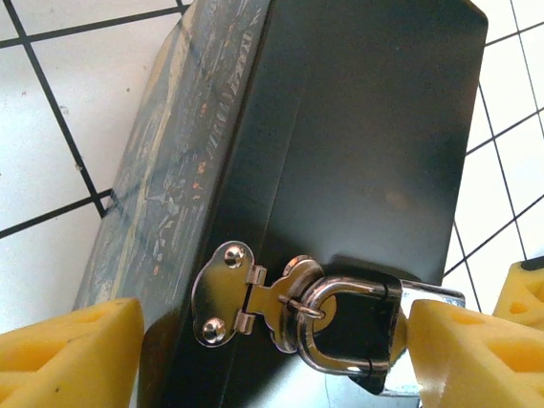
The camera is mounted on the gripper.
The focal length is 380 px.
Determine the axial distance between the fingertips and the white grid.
17.8 centimetres
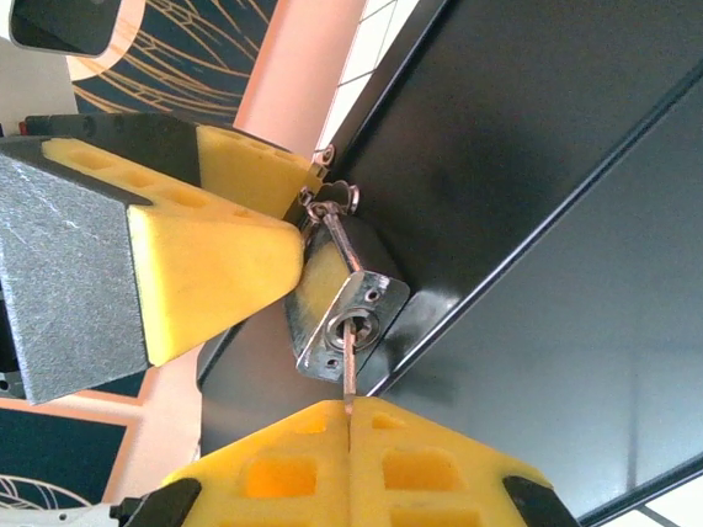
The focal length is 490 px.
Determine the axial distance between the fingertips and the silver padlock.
2.6 centimetres
